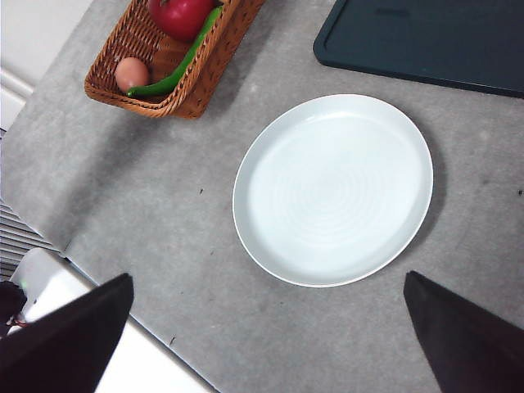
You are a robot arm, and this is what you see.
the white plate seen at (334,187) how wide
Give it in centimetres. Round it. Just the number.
19
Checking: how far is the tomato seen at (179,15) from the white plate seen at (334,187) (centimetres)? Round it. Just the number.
31
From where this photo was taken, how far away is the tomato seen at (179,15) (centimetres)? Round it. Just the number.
47
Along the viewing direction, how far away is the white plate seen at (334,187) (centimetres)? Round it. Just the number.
34
